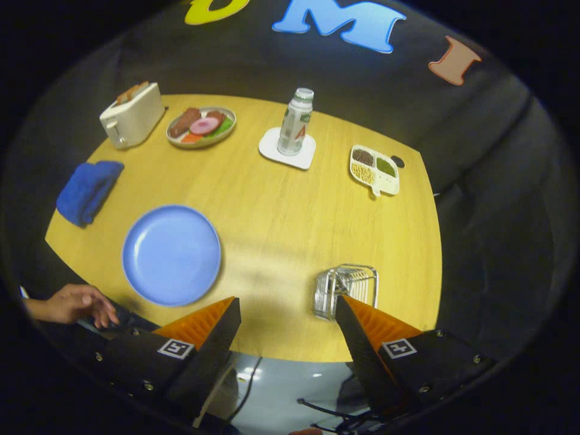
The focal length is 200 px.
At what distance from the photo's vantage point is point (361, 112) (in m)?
0.548

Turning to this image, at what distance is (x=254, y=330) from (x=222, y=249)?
0.169 meters

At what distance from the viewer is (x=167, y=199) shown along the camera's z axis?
1.146ft

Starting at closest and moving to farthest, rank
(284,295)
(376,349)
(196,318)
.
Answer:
(376,349)
(196,318)
(284,295)

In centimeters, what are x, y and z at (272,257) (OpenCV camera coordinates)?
(-3.2, 8.1, 34.1)

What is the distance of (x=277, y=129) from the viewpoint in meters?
0.501

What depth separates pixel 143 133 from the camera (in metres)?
0.387

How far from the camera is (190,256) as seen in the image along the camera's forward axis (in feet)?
0.988

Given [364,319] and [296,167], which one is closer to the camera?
[364,319]

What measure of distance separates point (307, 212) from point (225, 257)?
191mm

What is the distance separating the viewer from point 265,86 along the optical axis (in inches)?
20.43

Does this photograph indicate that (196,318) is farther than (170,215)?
No

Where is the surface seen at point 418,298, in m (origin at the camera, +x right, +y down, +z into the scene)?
(0.290, 0.205, 0.341)

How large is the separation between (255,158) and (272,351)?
458 millimetres

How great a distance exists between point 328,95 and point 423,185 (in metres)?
0.459

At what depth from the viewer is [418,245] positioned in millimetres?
413

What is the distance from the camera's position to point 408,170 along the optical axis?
0.558 meters

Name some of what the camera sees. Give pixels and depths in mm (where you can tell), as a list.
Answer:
- round blue plate (171, 255): 294 mm
- round wooden table (287, 206): 402 mm
- wire cutlery holder (347, 288)
